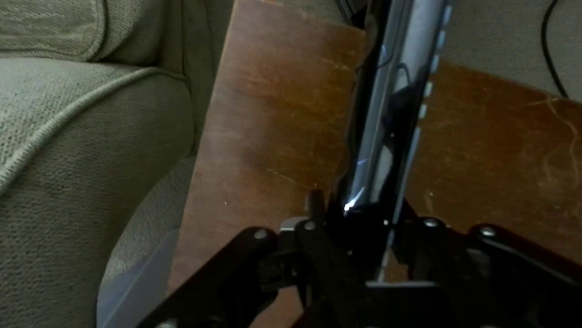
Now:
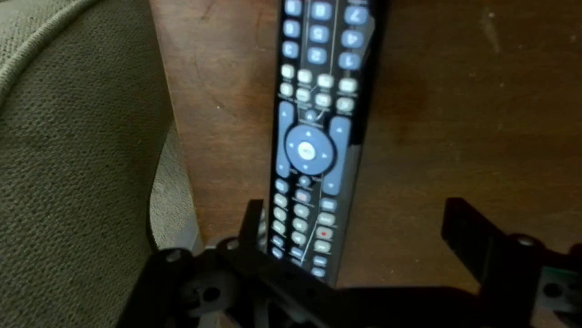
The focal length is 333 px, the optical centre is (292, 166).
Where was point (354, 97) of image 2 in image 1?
moved
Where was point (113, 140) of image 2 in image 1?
[107, 201]
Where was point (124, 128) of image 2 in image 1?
[118, 192]
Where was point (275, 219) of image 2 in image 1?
hidden
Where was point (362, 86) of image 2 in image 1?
moved
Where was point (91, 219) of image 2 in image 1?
[66, 271]
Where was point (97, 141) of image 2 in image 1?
[95, 199]
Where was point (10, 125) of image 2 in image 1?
[38, 169]
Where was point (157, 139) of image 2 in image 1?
[134, 206]
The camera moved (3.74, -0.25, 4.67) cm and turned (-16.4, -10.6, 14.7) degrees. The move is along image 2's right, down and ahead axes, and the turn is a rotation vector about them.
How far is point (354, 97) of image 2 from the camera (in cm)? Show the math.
Match in image 1: it moved, so can't triangulate
Estimated depth ≈ 14.3 cm
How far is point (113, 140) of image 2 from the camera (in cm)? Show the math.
Match in image 1: (107, 201)
Lens distortion: small
With the camera's turn undone = (107, 201) rotated by (16.4, 10.6, -14.7) degrees = (183, 142)
Parallax in x = 183 - 113 = 70 px
Pixels from centre = 183 - 292 = -109 px
Depth = (focal length × move right - pixels from centre × move ahead) / parallax = (333 × 3.74 - (-109) × 4.67) / 70 = (1245.42 - (-509.03)) / 70 = 1754.45 / 70 = 25.1 cm
